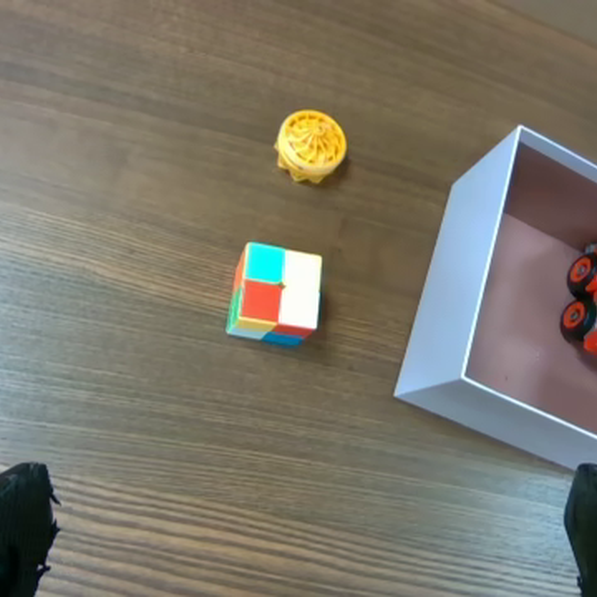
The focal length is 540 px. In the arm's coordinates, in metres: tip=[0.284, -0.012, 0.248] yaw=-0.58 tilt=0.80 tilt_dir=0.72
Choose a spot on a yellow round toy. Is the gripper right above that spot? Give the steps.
Yellow round toy: at (312, 143)
Where the gripper would land: (194, 473)
Error right in the picture ≈ 0.066 m
Error up in the picture ≈ 0.235 m
Picture right, in the arm's axes = (cos(yaw), sin(yaw)) = (cos(-0.58), sin(-0.58)) = (0.836, -0.548)
Picture up, in the arm's axes = (-sin(yaw), cos(yaw)) = (0.548, 0.836)
Move = error right * picture right + error up * picture up = 0.066 * (0.836, -0.548) + 0.235 * (0.548, 0.836) = (0.184, 0.160) m
New position = tip + move = (0.284, -0.012) + (0.184, 0.160) = (0.468, 0.148) m
Distance to move = sqrt(0.184^2 + 0.160^2) = 0.244 m
Lined up (within 0.02 m)? 0.244 >= 0.02, so no
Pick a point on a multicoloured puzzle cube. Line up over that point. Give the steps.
Multicoloured puzzle cube: at (276, 294)
Where the gripper would land: (194, 473)
Error right in the picture ≈ 0.037 m
Error up in the picture ≈ 0.107 m
Picture right, in the arm's axes = (cos(yaw), sin(yaw)) = (cos(-0.58), sin(-0.58)) = (0.836, -0.548)
Picture up, in the arm's axes = (-sin(yaw), cos(yaw)) = (0.548, 0.836)
Move = error right * picture right + error up * picture up = 0.037 * (0.836, -0.548) + 0.107 * (0.548, 0.836) = (0.090, 0.069) m
New position = tip + move = (0.284, -0.012) + (0.090, 0.069) = (0.374, 0.057) m
Distance to move = sqrt(0.090^2 + 0.069^2) = 0.113 m
Lined up already (within 0.02 m)? 0.113 >= 0.02, so no
